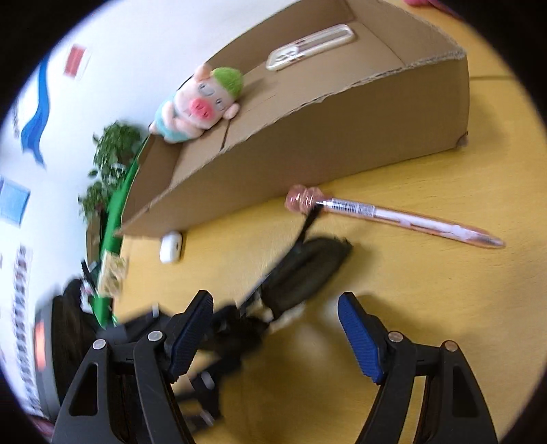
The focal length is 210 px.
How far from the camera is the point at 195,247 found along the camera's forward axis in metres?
0.253

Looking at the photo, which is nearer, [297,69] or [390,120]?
[390,120]

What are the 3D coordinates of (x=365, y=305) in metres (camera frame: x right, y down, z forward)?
(0.056, 0.043, 0.117)

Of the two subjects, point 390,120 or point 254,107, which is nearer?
point 390,120

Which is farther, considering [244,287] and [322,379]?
[244,287]

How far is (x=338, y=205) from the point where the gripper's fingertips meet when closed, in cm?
7.4

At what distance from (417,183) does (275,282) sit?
116 millimetres

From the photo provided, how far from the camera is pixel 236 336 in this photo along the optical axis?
0.417ft

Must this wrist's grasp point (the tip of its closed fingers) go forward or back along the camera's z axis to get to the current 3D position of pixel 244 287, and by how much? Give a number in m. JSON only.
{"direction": "forward", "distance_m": 0.054}

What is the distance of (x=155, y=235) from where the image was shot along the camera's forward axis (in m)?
0.294

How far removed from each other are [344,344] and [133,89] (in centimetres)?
132.9

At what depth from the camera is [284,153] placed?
0.121 m

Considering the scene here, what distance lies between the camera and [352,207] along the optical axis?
5.38 inches

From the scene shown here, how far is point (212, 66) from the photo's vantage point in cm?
31.6

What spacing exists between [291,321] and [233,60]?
1.503 feet

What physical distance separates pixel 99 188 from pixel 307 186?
155.9cm

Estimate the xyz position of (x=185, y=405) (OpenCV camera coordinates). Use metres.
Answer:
(-0.062, 0.116, 0.099)

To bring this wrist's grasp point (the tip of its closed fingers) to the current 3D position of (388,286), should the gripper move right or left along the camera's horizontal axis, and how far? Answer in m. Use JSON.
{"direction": "right", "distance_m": 0.068}

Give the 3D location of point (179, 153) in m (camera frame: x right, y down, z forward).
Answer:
(-0.207, -0.181, 0.396)

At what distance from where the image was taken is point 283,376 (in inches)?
5.29

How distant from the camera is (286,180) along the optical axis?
0.156 metres

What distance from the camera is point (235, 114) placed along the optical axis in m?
0.283

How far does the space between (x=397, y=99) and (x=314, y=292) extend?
0.390ft

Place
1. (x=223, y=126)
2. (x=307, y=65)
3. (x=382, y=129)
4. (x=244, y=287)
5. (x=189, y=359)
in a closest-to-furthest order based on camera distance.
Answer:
(x=189, y=359) < (x=382, y=129) < (x=244, y=287) < (x=307, y=65) < (x=223, y=126)

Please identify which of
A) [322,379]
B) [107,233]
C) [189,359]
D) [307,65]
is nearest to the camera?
[189,359]

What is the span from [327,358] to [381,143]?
0.143 meters

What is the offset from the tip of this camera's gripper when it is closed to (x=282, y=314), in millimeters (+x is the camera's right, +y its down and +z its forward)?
(3, 16, 4)
